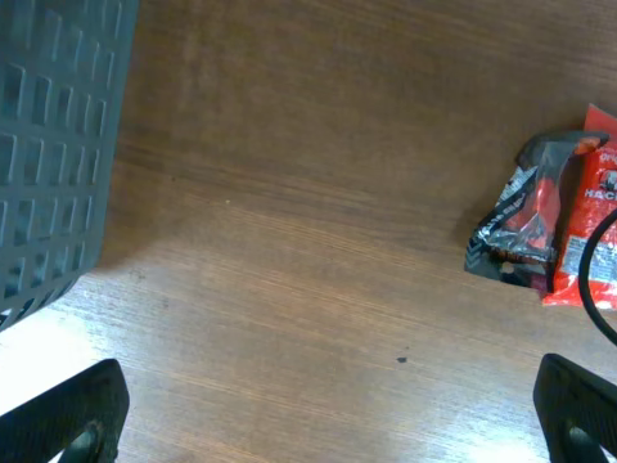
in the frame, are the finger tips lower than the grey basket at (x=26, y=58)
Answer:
Yes.
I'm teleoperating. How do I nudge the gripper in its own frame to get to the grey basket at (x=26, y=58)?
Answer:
16.7 centimeters to the left, then 5.8 centimeters up, then 17.1 centimeters forward.
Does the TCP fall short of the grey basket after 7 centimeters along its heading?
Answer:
Yes.
